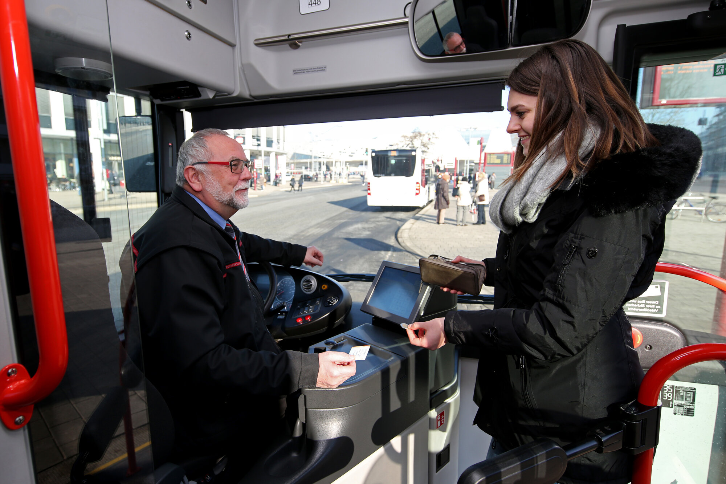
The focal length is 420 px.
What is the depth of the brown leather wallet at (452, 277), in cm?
144.2
